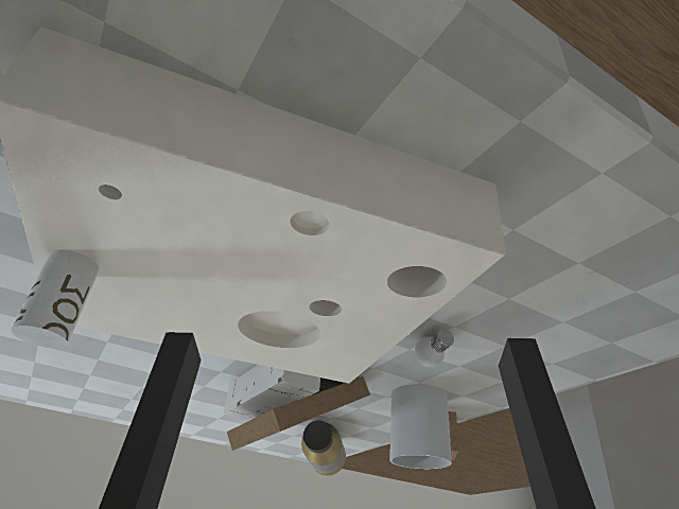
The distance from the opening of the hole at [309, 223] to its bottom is 0.003 m.
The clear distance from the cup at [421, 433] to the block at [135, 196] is 0.110 m.
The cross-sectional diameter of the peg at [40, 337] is 0.022 m.
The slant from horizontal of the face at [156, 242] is 0°.
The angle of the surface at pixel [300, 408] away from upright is 0°.
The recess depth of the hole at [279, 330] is 0.008 m.
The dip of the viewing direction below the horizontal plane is 35°.
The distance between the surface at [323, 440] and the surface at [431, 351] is 0.227 m.
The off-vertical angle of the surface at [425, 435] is 0°.
